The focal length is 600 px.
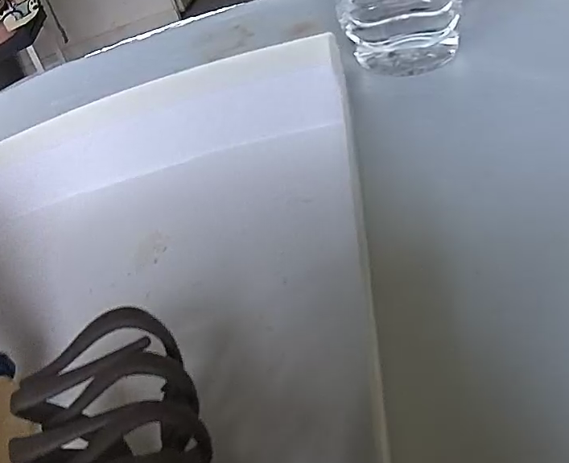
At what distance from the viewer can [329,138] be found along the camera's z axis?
0.923ft

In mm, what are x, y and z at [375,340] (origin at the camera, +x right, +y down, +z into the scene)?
(29, 35, 190)

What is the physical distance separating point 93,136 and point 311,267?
14.5 centimetres

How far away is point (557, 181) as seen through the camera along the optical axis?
0.22m

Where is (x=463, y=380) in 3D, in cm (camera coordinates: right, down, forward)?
(5.4, 4.5, 17.1)

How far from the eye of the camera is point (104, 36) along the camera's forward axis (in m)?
2.68

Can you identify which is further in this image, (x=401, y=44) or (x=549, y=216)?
(x=401, y=44)

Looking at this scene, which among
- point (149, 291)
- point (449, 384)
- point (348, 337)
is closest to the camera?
point (449, 384)

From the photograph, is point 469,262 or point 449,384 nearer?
point 449,384

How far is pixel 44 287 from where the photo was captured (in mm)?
268

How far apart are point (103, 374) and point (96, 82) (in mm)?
355

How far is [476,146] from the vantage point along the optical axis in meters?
0.25

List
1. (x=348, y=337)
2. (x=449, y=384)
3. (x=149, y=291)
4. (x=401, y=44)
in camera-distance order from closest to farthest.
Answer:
(x=449, y=384) < (x=348, y=337) < (x=149, y=291) < (x=401, y=44)

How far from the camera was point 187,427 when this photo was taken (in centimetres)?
12.9

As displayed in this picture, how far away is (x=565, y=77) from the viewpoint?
0.27 meters

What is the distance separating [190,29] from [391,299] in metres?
0.34

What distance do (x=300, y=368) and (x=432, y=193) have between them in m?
0.09

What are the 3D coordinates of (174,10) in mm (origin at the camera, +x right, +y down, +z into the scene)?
(-534, -1032, 2620)

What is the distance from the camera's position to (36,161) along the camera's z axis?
0.30 m

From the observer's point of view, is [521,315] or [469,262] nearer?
[521,315]

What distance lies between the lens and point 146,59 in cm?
43.8

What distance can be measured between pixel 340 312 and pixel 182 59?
0.912ft

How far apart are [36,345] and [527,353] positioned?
0.20 metres
